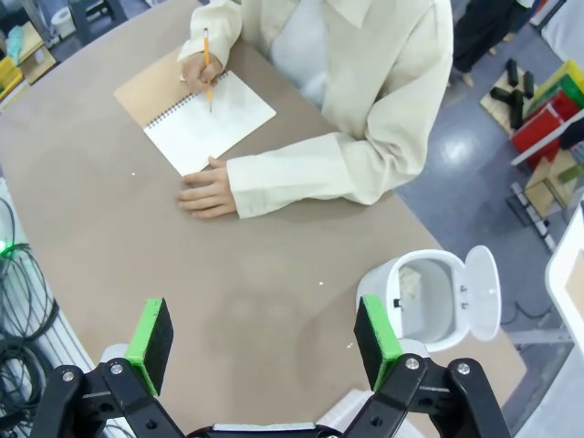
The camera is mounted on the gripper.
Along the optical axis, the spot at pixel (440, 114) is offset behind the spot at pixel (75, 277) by 1.246 m.
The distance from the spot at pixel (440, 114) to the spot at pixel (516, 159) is 0.551 m.
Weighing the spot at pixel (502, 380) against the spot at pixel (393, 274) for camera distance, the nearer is the spot at pixel (393, 274).
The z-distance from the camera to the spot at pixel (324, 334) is 0.502 m.
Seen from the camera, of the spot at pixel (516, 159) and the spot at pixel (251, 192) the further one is the spot at pixel (516, 159).
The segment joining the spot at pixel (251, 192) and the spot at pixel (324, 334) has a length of 0.247 m.
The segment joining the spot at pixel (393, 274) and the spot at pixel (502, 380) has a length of 0.383 m.
